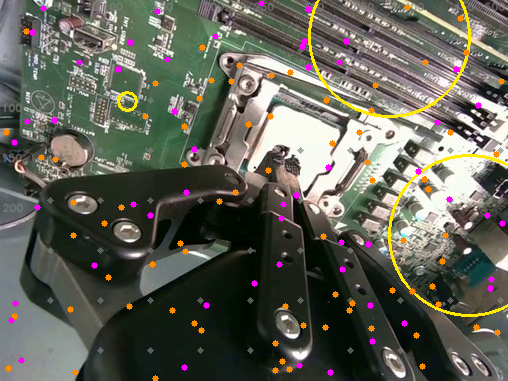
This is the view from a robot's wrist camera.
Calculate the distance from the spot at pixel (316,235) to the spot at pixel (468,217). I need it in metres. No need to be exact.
0.15
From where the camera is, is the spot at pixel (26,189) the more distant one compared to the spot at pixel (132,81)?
Yes
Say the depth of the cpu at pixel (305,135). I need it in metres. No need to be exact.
0.16
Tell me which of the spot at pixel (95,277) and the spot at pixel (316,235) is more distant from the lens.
spot at pixel (316,235)
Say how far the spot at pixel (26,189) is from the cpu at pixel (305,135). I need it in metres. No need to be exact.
0.17
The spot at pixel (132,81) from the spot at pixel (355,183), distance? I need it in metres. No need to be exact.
0.14
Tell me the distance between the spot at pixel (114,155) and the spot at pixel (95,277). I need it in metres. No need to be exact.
0.13
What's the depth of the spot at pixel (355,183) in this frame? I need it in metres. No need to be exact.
0.19
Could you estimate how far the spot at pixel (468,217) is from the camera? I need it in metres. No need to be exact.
0.19
